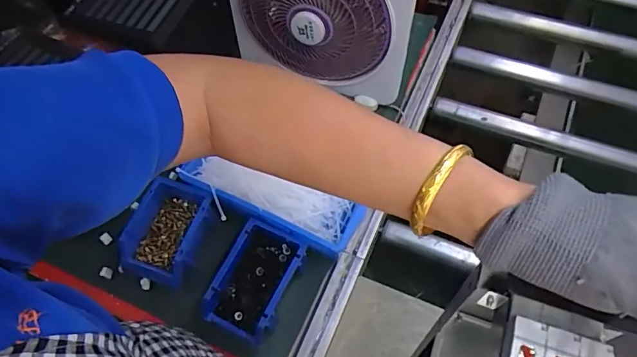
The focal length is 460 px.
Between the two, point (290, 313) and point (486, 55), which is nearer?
point (290, 313)

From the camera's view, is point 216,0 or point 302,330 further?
point 216,0

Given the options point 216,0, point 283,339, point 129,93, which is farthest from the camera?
point 216,0

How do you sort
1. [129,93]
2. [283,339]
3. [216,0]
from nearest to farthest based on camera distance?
1. [129,93]
2. [283,339]
3. [216,0]

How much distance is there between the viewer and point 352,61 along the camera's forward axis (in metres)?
0.81

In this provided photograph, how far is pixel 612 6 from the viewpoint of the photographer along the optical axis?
1134 millimetres

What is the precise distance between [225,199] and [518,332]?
520 mm

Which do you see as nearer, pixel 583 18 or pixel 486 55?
pixel 486 55

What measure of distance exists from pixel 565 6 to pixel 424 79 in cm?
53.7

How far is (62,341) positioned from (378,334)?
1.733 feet

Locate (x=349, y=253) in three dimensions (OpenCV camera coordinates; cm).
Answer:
(5.3, 12.7, 77.2)

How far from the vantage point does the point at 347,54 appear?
0.79 m

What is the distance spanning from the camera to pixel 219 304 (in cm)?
67.4

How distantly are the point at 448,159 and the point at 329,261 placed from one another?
0.50 m

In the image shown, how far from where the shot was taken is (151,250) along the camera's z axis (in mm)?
735

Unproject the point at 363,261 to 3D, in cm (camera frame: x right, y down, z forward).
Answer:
(7.5, 13.8, 76.2)

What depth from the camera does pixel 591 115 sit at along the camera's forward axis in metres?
1.08

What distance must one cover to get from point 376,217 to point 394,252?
0.237ft

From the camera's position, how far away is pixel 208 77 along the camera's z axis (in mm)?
324

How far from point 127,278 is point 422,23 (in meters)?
0.77

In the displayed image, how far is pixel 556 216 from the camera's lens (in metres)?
0.22

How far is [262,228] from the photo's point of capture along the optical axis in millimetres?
701

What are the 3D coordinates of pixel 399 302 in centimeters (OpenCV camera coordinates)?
(12.9, 19.8, 73.4)
